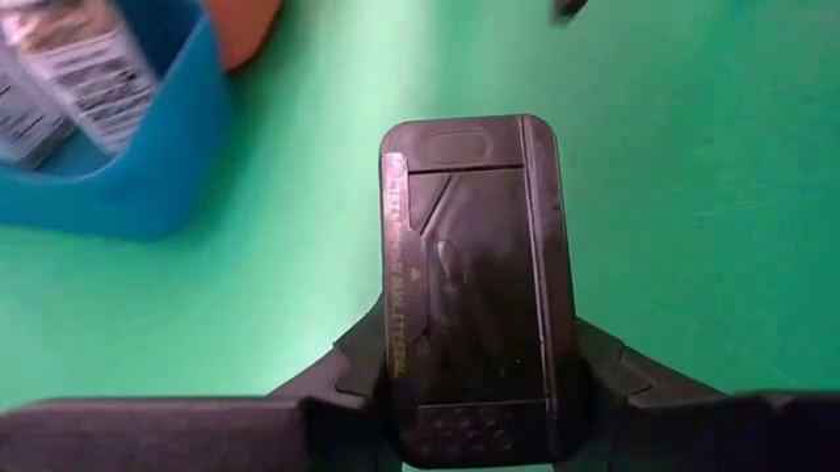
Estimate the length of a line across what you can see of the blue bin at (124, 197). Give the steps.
Physical span ≈ 13.2 cm
Edge pixels: (68, 230), (212, 28)
Span in the image = √((212 − 68)² + (230 − 28)²) = 248 px
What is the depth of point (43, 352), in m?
0.204
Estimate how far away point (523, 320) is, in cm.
6.4
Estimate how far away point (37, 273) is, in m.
0.223
